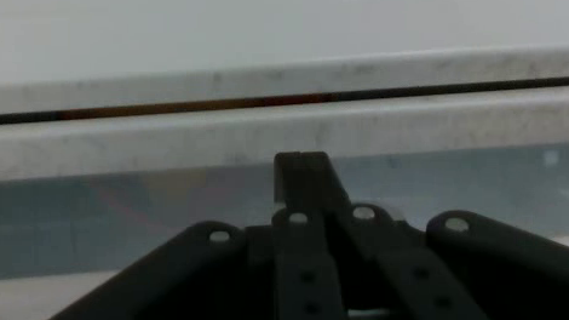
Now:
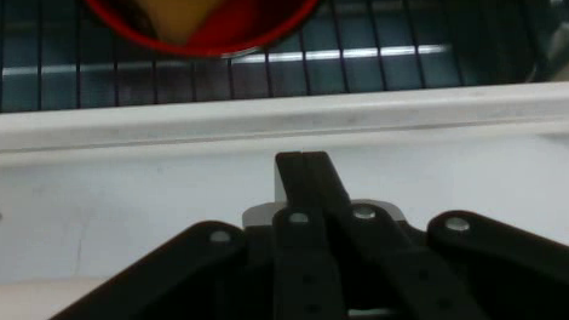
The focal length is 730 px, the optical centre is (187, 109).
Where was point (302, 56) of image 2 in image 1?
hidden
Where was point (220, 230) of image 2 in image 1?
on the gripper
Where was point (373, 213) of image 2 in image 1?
on the gripper
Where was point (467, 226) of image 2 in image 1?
on the gripper
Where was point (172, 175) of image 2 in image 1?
out of view
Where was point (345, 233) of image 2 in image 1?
on the gripper
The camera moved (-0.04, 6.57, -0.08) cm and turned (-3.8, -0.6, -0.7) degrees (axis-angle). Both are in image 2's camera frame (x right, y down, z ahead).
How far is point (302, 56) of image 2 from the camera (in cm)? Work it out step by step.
In image 1: hidden, so can't triangulate
Estimated depth ≈ 45.9 cm
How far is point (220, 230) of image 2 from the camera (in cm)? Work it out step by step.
In image 1: it moves with the camera, so can't triangulate
Estimated depth ≈ 14.4 cm
